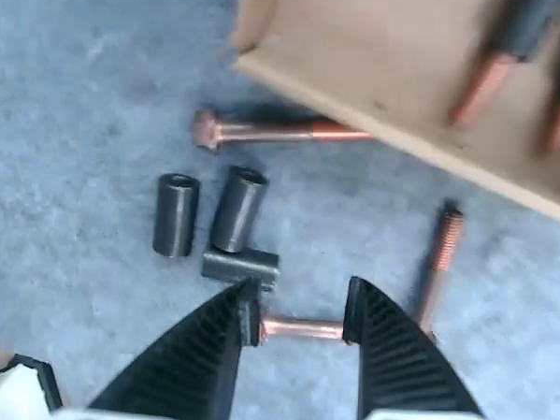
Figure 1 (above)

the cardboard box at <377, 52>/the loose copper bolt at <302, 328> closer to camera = The cardboard box
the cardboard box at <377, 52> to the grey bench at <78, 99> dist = 124 mm
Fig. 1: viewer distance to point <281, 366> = 229 mm
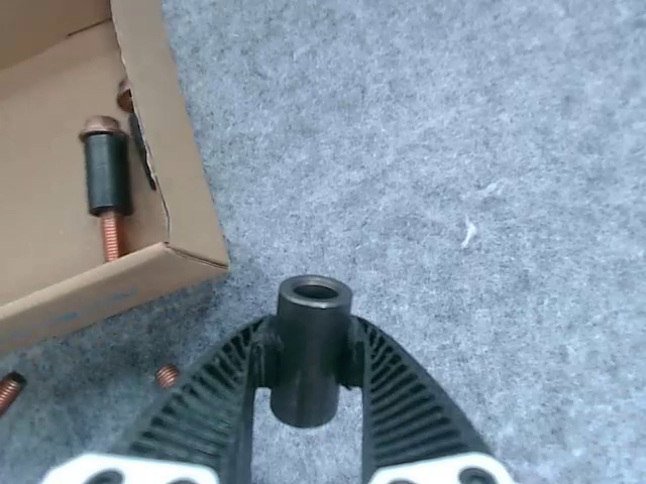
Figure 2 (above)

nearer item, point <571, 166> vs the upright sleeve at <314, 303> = The upright sleeve at <314, 303>
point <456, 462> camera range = 75 mm
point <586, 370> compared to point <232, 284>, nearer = Point <586, 370>
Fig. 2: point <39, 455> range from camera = 202 mm
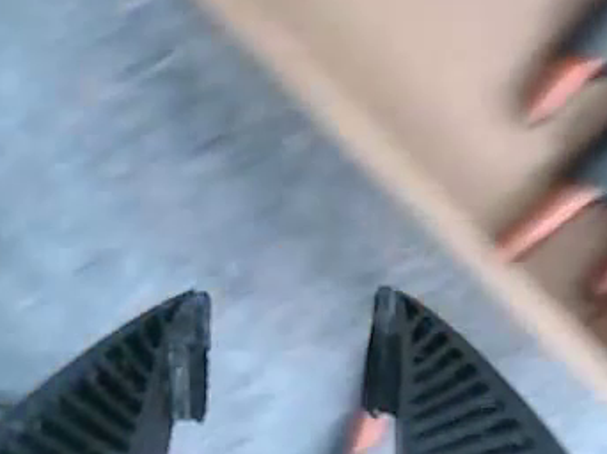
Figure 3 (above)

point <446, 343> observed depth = 112 mm
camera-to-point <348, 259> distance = 228 mm
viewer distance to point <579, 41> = 213 mm
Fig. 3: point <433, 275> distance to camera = 231 mm
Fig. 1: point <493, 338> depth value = 216 mm
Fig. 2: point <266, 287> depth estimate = 195 mm
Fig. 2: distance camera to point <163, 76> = 198 mm
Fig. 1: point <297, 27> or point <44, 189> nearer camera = Point <297, 27>
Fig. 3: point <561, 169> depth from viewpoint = 229 mm
